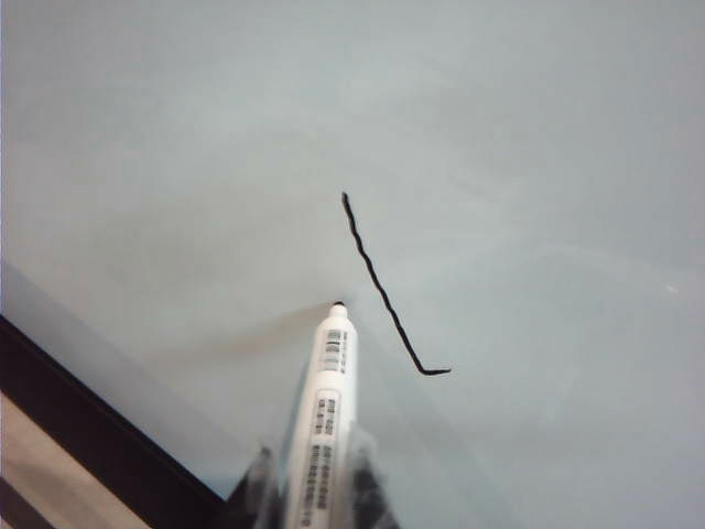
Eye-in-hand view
**Say the depth of the single black stroke at <379, 288>.**
Roughly 181 millimeters from the viewpoint.

**the depth at the surface at <534, 399>?**
Roughly 164 millimeters from the viewpoint.

**Work out whether the surface at <299, 445> or the surface at <315, 107> is the more distant one.**
The surface at <315, 107>, by depth.

